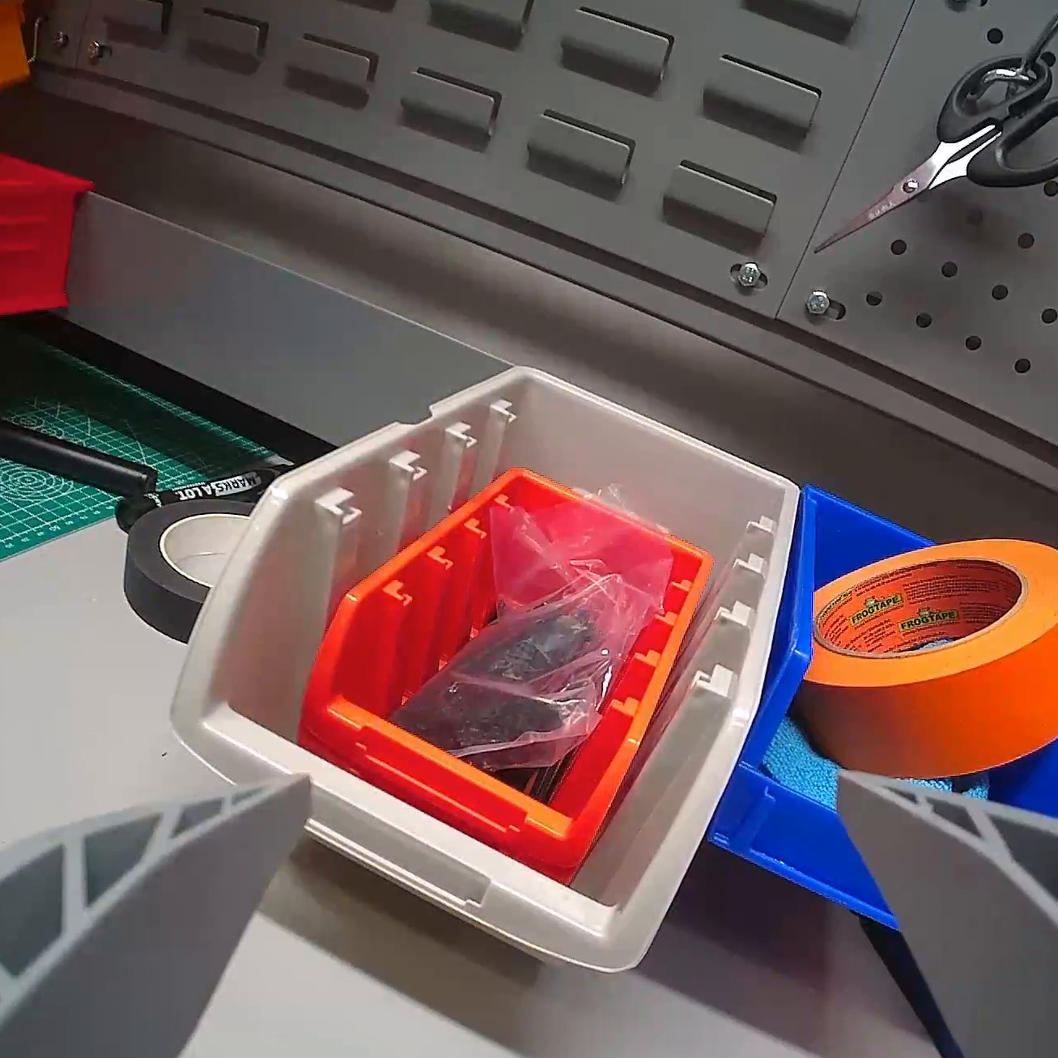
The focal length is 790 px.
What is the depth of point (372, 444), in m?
0.26
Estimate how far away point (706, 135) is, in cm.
35.6
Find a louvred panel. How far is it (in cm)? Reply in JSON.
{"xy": [562, 2], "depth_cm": 35.0}
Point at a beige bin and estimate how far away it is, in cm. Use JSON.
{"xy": [448, 853], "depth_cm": 20.9}
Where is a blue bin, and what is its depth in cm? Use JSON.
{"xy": [787, 820], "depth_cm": 22.7}
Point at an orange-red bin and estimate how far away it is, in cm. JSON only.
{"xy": [448, 786], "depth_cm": 24.8}
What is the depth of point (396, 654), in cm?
27.8
